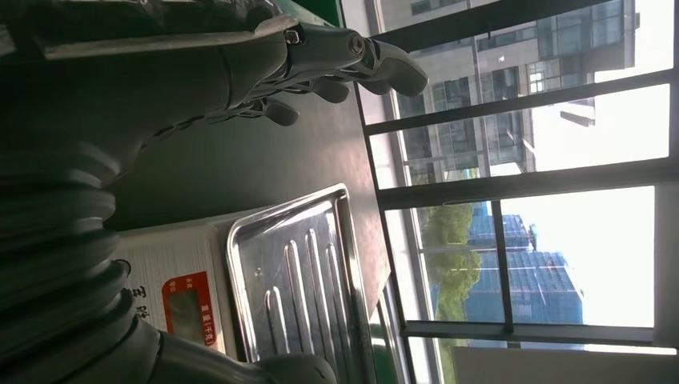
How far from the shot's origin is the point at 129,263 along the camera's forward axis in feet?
0.642

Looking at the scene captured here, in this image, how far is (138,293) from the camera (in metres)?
0.198
